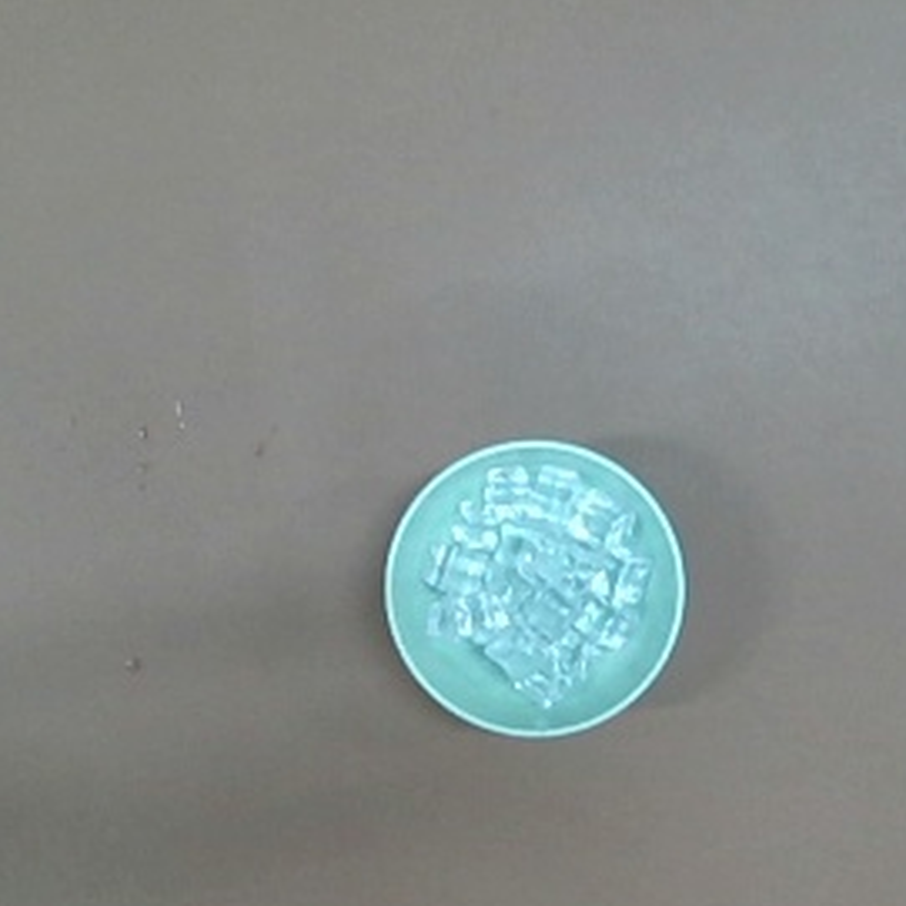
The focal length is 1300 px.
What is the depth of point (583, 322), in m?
0.611
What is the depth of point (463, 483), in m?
0.588
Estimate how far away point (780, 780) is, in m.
0.640
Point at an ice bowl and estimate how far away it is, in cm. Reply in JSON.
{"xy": [536, 596], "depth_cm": 60.1}
